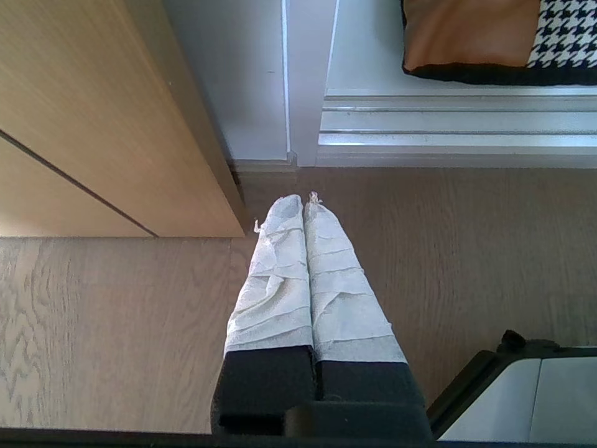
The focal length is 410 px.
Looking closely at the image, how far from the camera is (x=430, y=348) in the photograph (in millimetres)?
681

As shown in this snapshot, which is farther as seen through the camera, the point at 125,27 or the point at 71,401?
the point at 71,401

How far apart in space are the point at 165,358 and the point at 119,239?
0.226m

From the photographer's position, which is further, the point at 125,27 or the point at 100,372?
the point at 100,372

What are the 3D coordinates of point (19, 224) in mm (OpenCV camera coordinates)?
(-435, 0, 589)

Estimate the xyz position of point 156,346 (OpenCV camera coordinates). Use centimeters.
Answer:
(-24.0, 20.7, 65.7)

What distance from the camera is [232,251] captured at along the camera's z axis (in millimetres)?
708

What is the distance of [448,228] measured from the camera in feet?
2.404

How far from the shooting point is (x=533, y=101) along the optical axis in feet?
2.349

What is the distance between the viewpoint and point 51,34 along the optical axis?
20.5 centimetres

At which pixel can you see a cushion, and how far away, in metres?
[484,38], 0.621 metres

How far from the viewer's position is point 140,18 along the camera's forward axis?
0.689 ft

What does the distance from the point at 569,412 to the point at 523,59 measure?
48.2cm

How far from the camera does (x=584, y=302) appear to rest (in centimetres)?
70.7

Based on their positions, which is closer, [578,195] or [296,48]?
[296,48]

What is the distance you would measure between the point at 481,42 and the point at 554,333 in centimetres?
47.7

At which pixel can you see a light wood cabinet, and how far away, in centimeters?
(17,124), 29.5 centimeters

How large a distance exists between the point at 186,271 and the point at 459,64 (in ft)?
1.808

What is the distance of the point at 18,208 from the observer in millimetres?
509
